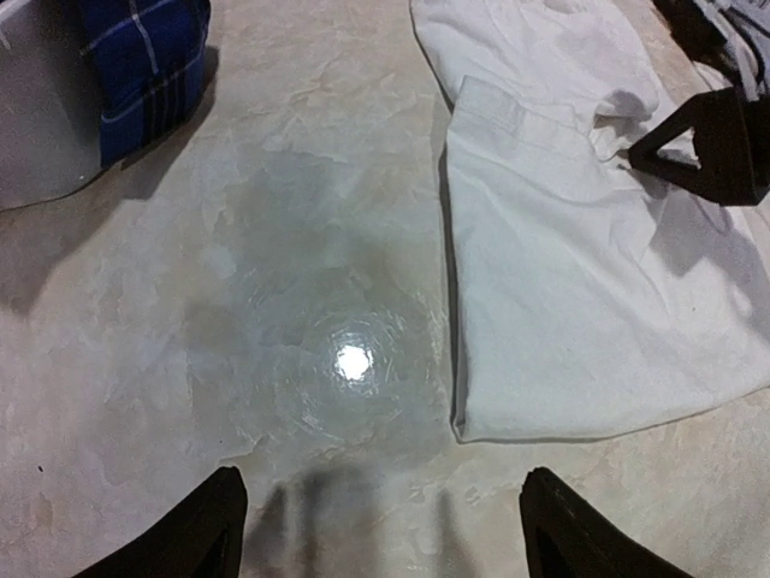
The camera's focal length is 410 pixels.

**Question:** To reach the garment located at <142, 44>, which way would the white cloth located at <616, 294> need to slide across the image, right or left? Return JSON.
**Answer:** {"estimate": "left"}

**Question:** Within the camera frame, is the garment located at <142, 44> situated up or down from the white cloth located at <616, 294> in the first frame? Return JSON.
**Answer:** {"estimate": "up"}

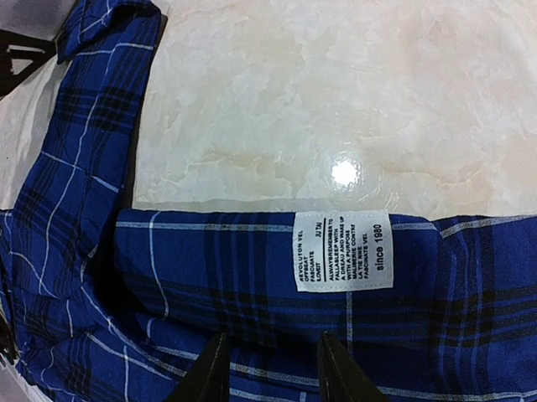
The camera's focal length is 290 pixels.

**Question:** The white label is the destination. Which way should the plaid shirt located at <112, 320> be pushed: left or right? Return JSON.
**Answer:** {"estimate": "right"}

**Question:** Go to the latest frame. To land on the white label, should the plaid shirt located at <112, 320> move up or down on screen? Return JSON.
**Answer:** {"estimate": "up"}

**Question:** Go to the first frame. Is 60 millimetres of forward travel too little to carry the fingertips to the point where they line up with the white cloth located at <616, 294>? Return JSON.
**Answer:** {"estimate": true}

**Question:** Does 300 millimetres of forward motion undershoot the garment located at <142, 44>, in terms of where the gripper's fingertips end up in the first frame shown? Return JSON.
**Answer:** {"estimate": false}

